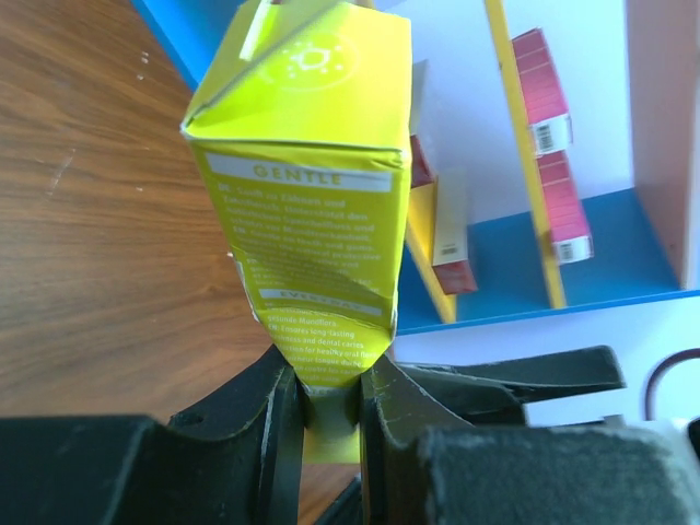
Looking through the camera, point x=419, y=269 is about 50 cm away.
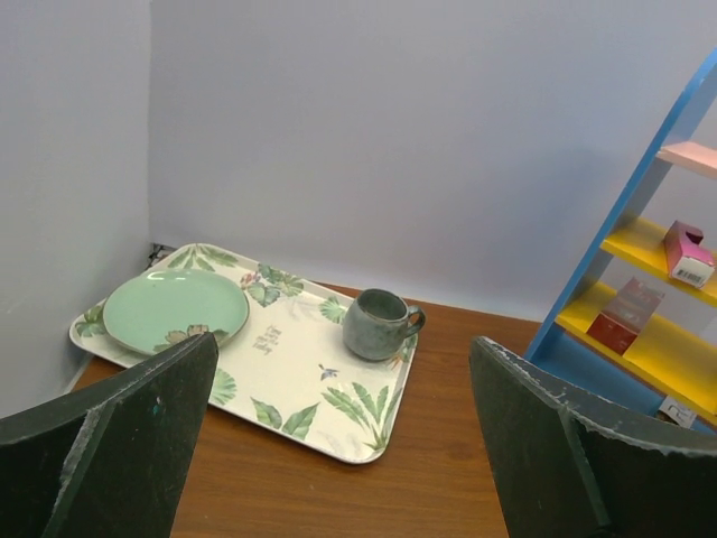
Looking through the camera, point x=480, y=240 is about 82 cm away.
